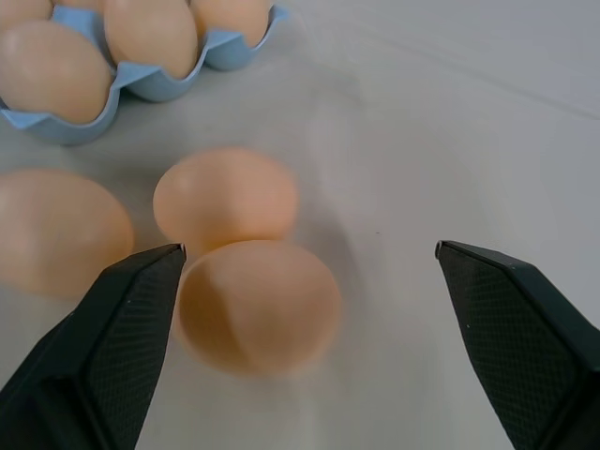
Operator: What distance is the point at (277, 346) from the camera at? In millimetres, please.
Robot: I'd say 103 millimetres.
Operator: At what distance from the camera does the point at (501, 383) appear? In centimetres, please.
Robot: It's 7.3 centimetres away.
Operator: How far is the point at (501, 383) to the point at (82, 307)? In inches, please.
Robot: Roughly 3.2 inches.
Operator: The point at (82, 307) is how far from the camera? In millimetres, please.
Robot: 65 millimetres, roughly.
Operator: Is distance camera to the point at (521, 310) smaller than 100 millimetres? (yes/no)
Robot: yes
